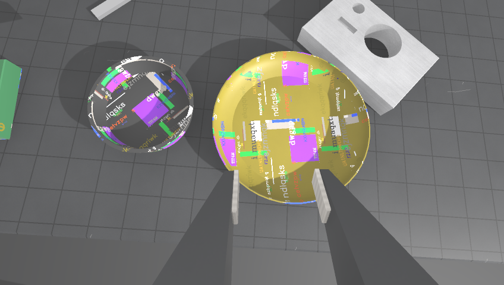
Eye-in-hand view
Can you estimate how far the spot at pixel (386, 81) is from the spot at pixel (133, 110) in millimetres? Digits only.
249
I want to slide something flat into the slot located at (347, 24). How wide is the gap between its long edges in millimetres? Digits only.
6
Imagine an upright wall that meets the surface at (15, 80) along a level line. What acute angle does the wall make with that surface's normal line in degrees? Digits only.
90
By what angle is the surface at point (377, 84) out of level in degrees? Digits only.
0
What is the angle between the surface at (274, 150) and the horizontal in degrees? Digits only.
0
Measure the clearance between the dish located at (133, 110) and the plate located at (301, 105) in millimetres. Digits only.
19
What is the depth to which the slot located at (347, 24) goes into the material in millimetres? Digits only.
4
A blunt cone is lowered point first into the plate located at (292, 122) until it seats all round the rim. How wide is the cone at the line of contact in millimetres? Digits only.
146
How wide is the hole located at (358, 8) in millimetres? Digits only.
13
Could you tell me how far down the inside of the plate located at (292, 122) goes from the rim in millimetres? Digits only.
18
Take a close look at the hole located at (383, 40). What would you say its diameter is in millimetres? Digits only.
39
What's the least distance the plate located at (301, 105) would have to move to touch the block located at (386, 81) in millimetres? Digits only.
7
